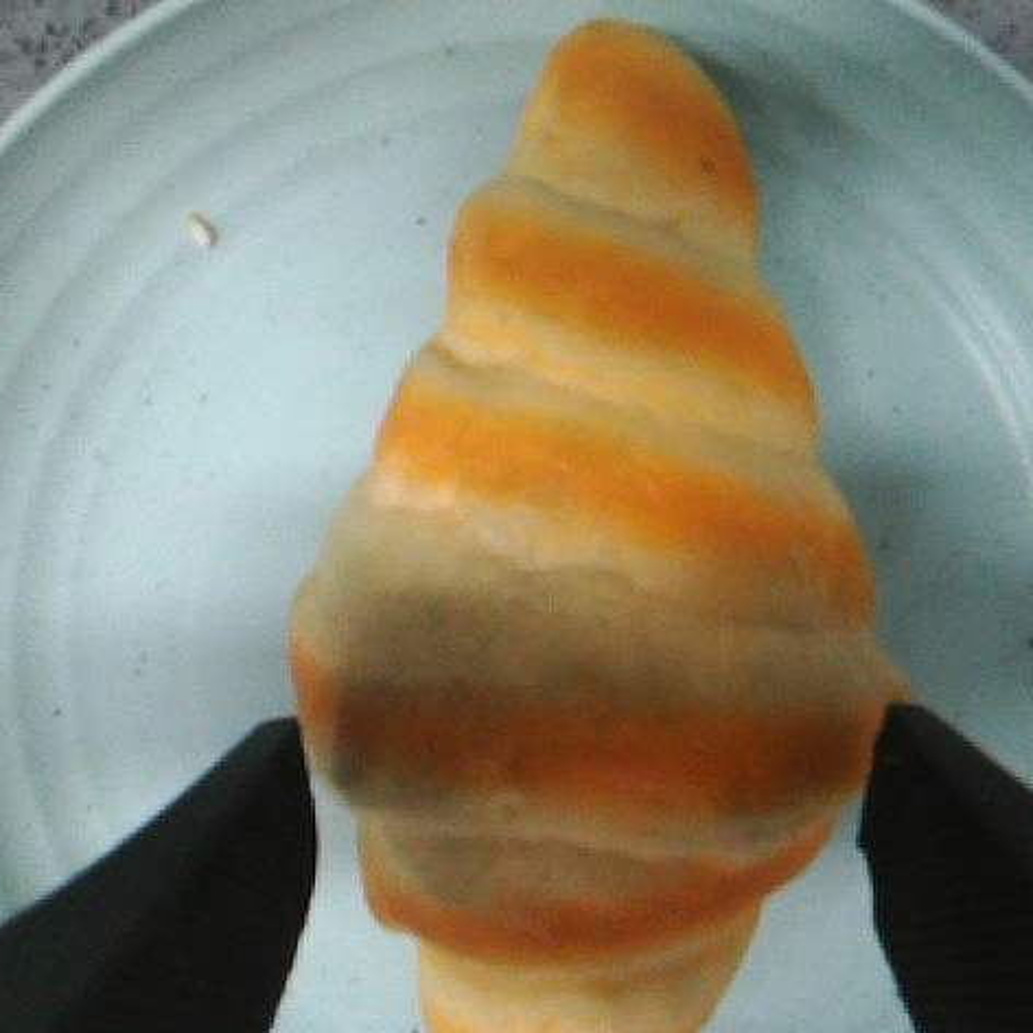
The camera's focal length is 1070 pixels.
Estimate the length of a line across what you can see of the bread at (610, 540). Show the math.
Actual span ~ 7.2 cm
Edge pixels: (292, 636), (827, 476)
Span in pixels = sqrt((827 - 292)**2 + (636 - 476)**2) = 558 px
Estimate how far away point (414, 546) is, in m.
0.128
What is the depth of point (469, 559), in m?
0.126
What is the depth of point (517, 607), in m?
0.123
